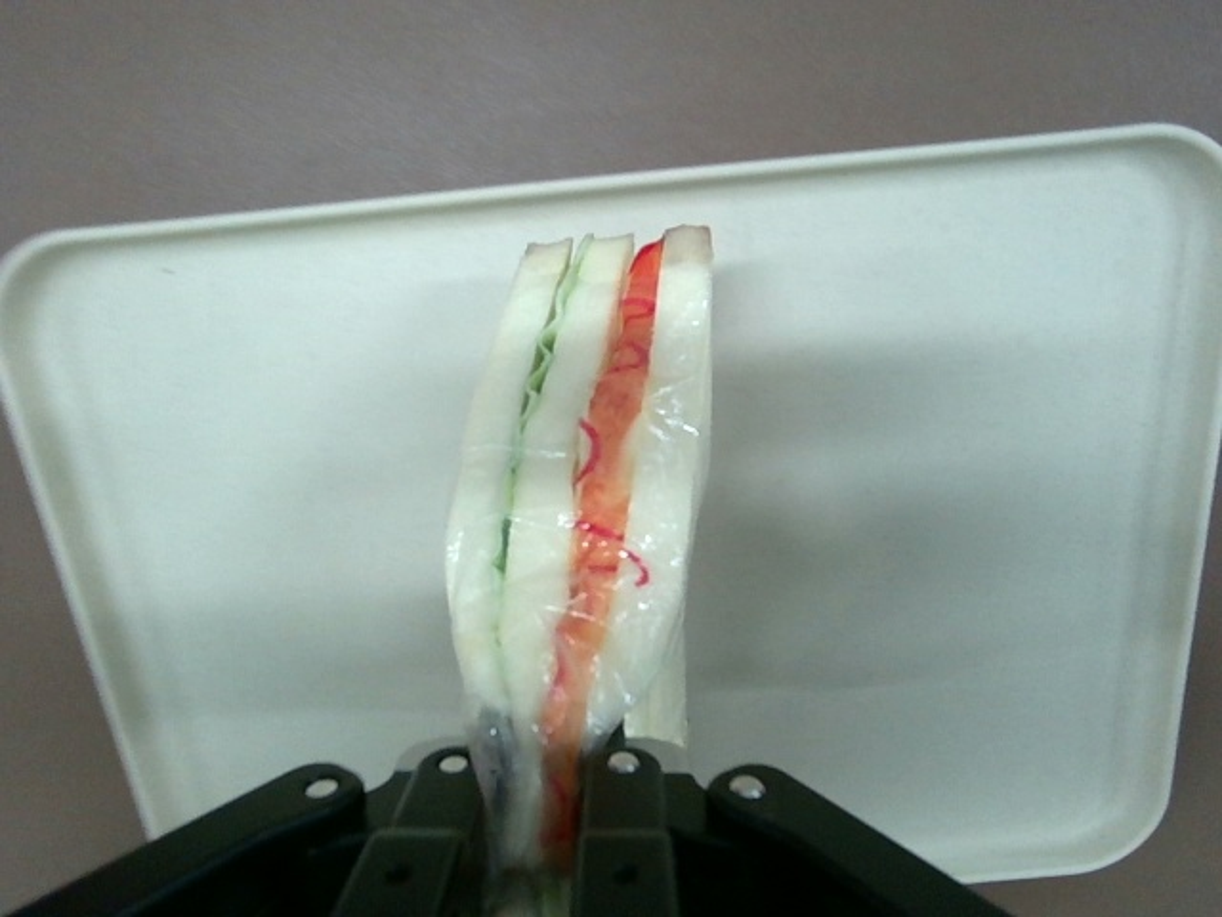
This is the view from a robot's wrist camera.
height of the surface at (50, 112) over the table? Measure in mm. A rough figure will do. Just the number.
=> 0
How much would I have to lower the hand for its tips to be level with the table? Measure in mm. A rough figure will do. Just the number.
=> 94
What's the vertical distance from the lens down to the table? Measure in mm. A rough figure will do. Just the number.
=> 236
